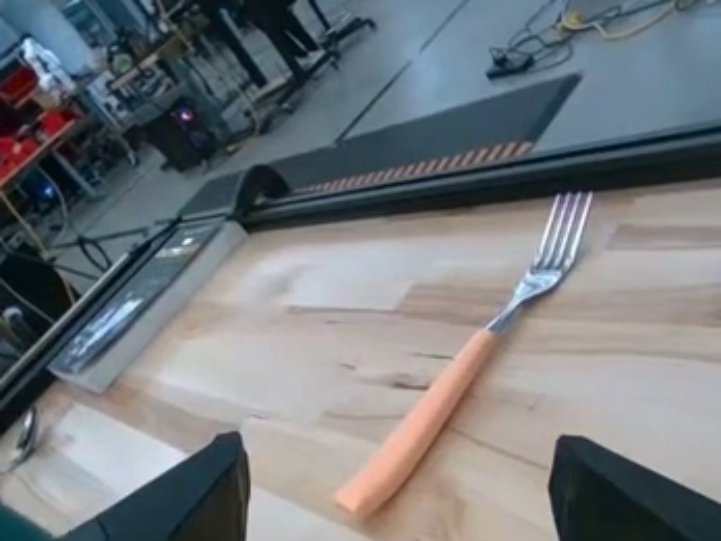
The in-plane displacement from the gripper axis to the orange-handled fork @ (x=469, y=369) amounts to 4.7 cm right and 6.2 cm down.
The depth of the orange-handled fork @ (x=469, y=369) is 31.6 cm.
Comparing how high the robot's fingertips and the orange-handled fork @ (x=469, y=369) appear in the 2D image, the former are lower.
